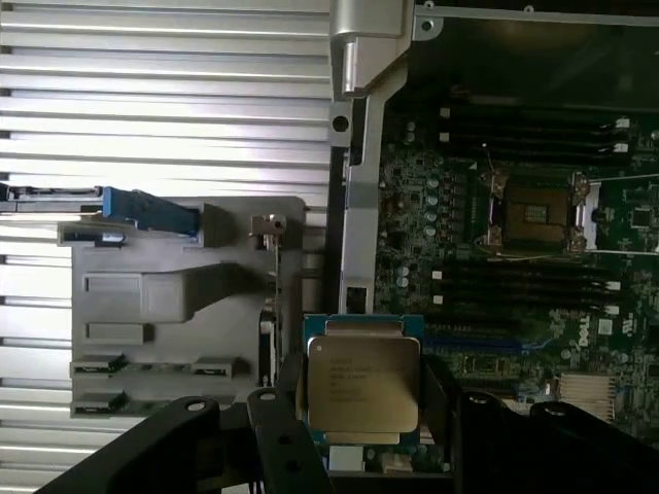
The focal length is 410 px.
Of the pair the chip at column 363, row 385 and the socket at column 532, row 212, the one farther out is the socket.
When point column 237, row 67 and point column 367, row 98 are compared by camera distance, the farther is point column 237, row 67.
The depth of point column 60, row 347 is 38.7cm.
